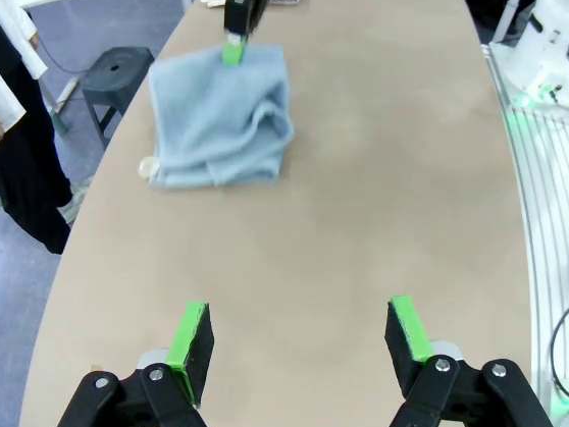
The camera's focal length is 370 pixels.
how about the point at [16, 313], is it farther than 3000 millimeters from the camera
Nope
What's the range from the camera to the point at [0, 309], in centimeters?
128.6
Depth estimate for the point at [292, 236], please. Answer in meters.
0.431
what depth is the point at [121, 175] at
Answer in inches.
19.0
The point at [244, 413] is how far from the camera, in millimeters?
340
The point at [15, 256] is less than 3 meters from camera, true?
Yep
